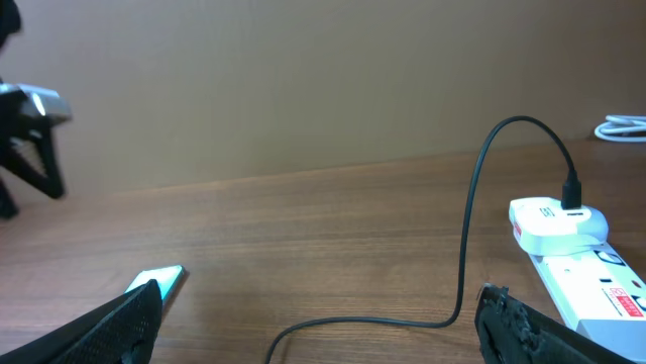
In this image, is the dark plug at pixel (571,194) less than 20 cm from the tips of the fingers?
No.

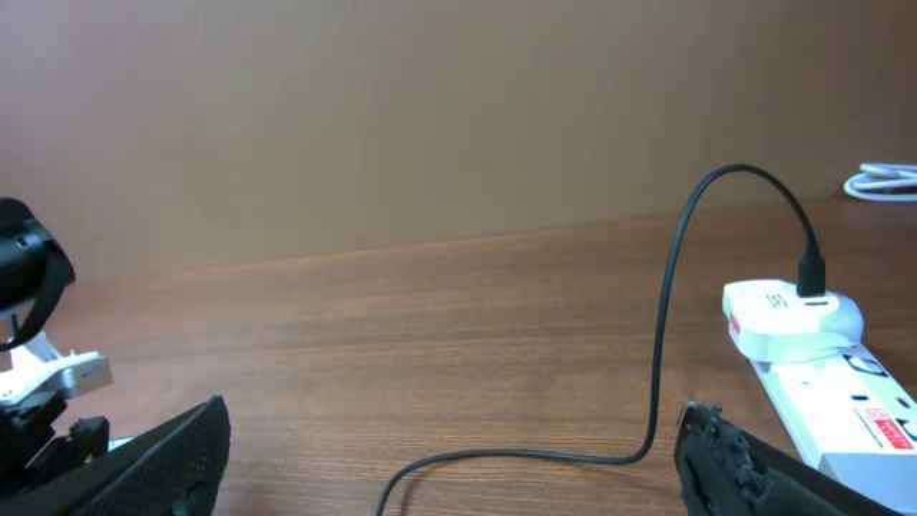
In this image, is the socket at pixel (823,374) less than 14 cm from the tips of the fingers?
No.

